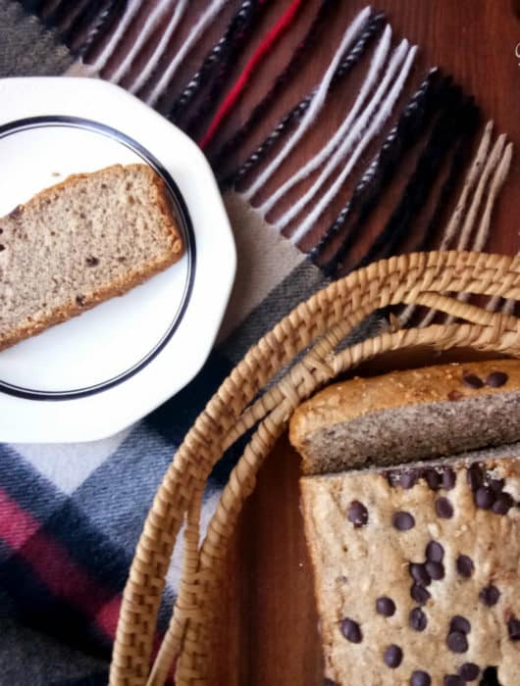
I want to know how far point [290, 554] is from the twisted yarn tassel at [362, 142]. Give it in cm. Just the number. 19.5
Quick one: depth of the twisted yarn tassel at [362, 142] in cm? Just the number. 53.4
Is the separation between point [290, 554] and the camera under 78cm? yes
Let me know whether point [111, 445] is farther from the camera than 30cm. yes
What is the direct line distance between point [296, 329] and point [111, 445] in cm? Just the number. 11.6
